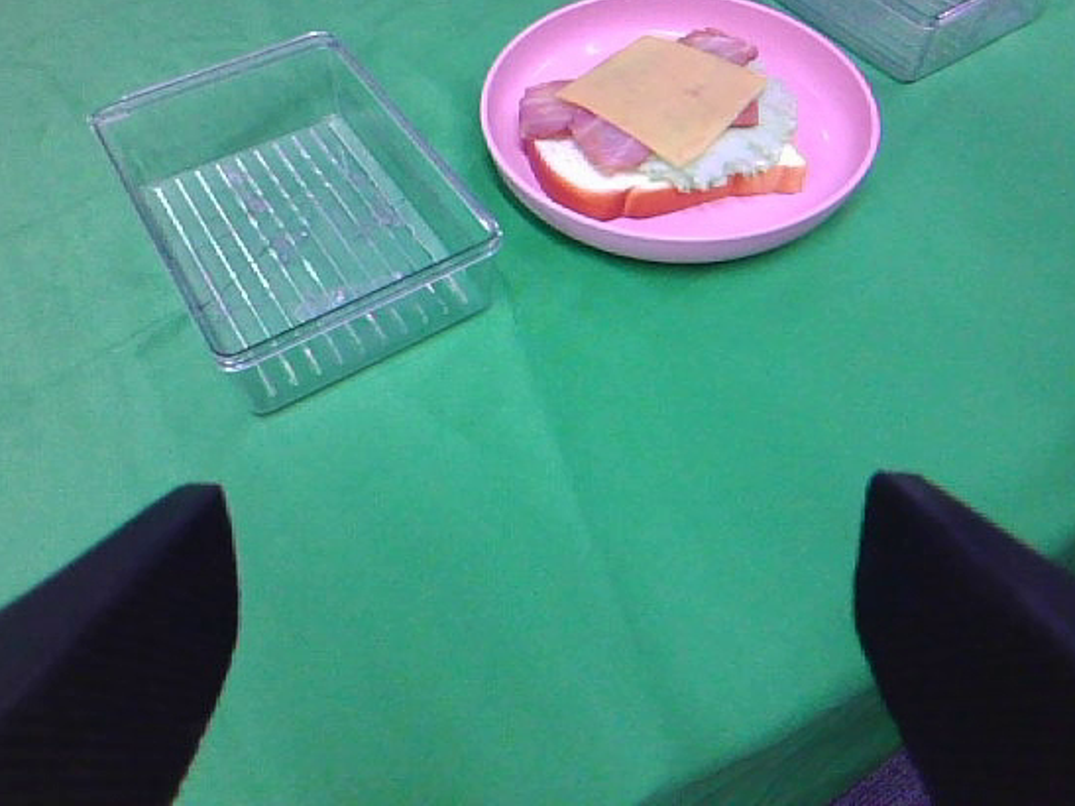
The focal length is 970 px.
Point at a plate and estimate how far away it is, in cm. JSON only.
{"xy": [574, 38], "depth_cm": 57.7}
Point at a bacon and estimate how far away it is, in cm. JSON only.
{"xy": [543, 113], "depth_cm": 52.2}
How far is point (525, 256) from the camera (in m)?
0.489
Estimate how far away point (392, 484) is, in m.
0.405
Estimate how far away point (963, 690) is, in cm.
9.6
